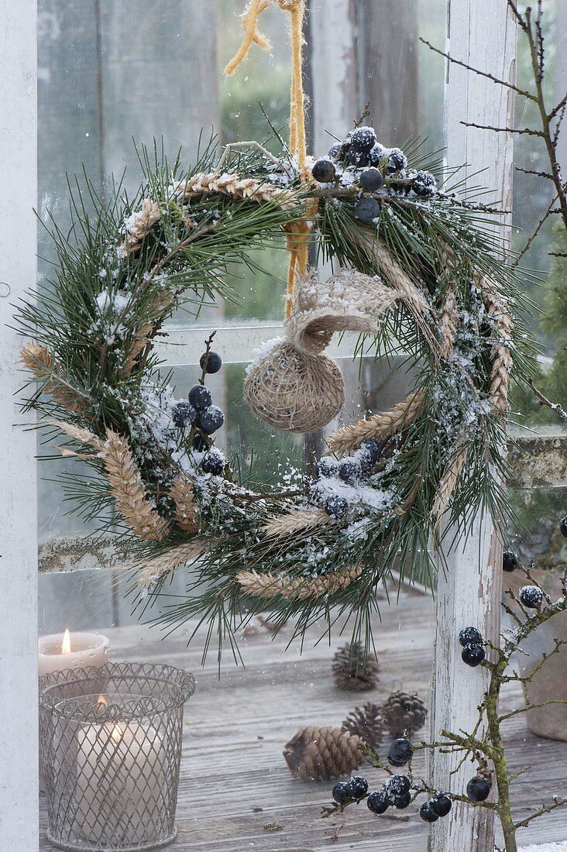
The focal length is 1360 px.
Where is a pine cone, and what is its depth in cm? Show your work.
Location: (322, 753)
Edges: (283, 755), (362, 750)
Size in pixels = √((362 - 283)² + (755 - 750)²) = 79 px
True size ≈ 6.3 cm
Depth = focal length · true size / size in pixels = 1360 · 6.3 / 79 = 108.5 cm
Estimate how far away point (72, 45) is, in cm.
100.5
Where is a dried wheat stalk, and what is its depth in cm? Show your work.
Location: (499, 347)
Edges: (485, 279), (504, 411)
Size in pixels = √((504 - 485)² + (411 - 279)²) = 133 px
True size ≈ 9.0 cm
Depth = focal length · true size / size in pixels = 1360 · 9.0 / 133 = 92.0 cm
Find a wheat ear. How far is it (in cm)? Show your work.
Location: (296, 585)
Edges: (242, 586), (359, 576)
Size in pixels = √((359 - 242)² + (586 - 576)²) = 117 px
True size ≈ 7.6 cm
Depth = focal length · true size / size in pixels = 1360 · 7.6 / 117 = 88.3 cm
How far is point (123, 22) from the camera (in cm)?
101.7
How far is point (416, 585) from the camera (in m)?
1.137
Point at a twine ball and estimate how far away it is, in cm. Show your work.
Location: (294, 389)
Edges: (246, 379), (344, 400)
Size in pixels = √((344 - 246)² + (400 - 379)²) = 100 px
True size ≈ 6.7 cm
Depth = focal length · true size / size in pixels = 1360 · 6.7 / 100 = 91.1 cm
